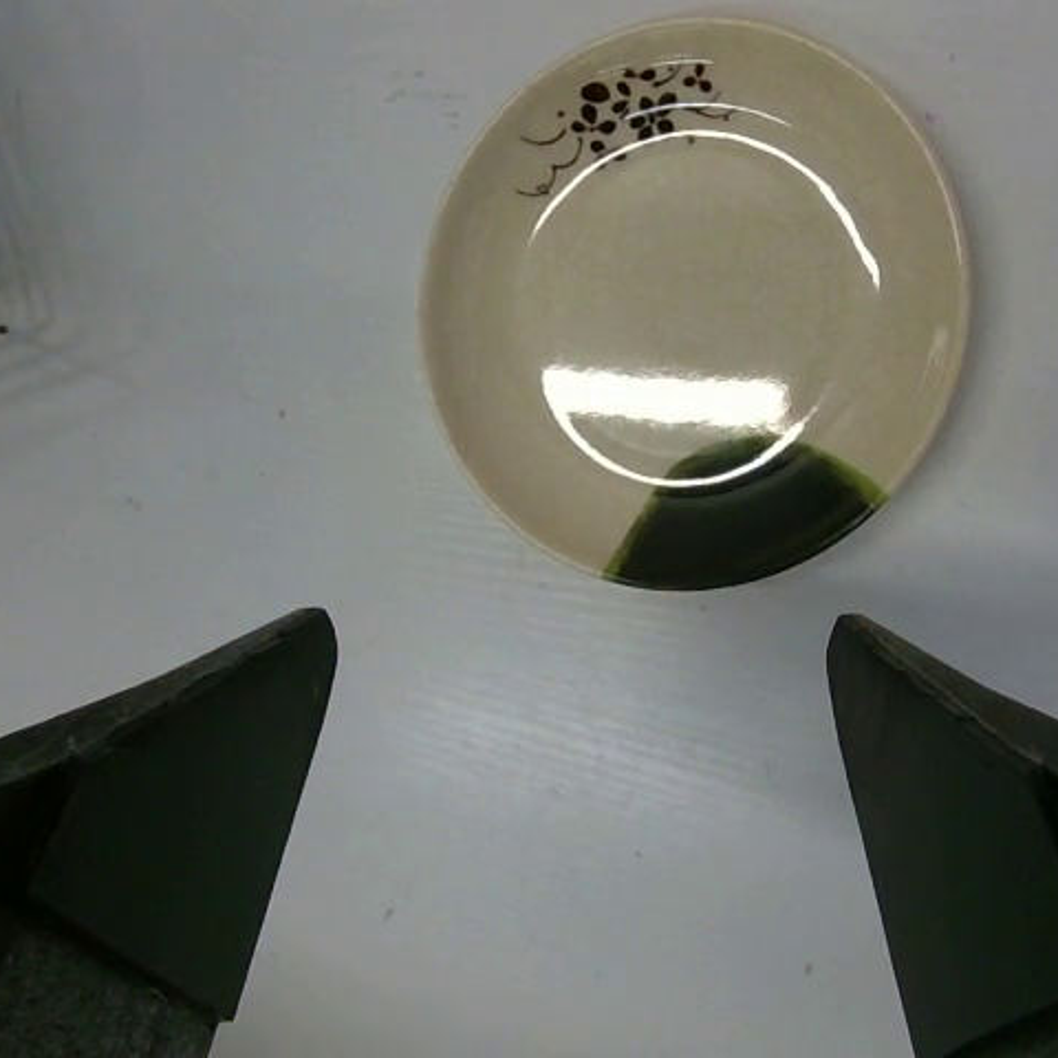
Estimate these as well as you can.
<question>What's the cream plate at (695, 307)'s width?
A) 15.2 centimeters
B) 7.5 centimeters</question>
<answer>A</answer>
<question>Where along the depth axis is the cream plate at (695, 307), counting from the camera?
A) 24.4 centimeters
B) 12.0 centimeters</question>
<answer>A</answer>
